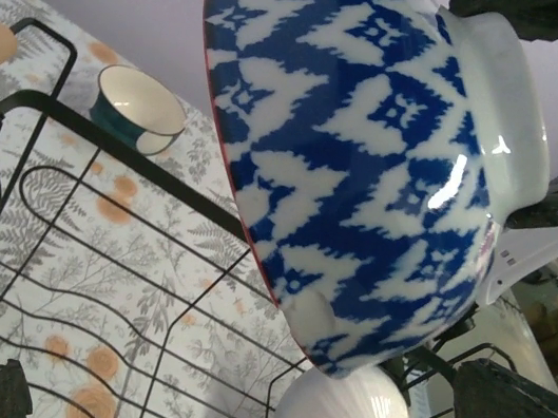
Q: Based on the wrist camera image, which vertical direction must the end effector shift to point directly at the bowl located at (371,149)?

up

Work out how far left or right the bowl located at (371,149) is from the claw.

right 0.023 m

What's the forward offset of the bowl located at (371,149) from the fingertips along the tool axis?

0.006 m

